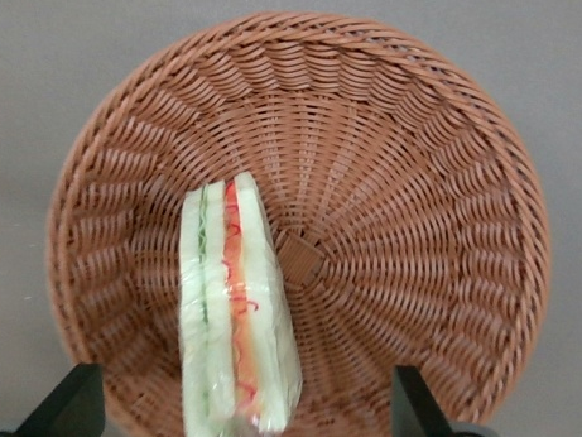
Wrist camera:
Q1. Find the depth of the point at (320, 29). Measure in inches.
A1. Around 10.3 in.

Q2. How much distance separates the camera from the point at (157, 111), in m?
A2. The camera is 0.289 m from the point at (157, 111).

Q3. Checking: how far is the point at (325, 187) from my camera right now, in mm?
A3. Around 317 mm.

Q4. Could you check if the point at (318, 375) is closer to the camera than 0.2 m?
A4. No.

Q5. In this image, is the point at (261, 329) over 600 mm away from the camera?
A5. No.

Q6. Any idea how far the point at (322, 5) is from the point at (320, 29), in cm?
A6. That's roughly 6.1 cm.

